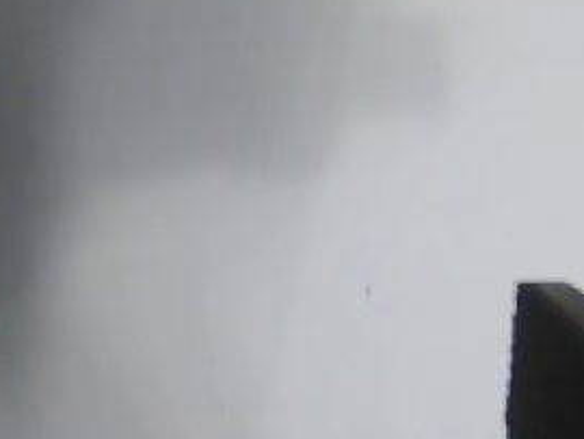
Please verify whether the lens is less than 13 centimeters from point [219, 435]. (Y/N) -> N
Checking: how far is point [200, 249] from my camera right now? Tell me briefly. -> 27.7 centimeters.
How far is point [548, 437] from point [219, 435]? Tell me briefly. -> Roughly 17.5 centimeters in a straight line.
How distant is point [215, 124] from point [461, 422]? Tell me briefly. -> That's roughly 9.1 centimeters.
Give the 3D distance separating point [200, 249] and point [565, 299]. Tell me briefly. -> Looks like 16.8 centimeters.
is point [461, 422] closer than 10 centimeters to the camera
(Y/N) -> N
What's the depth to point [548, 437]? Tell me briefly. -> Point [548, 437] sits about 11.7 centimeters away.
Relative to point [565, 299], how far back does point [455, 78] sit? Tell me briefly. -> Roughly 14.6 centimeters farther from the camera.
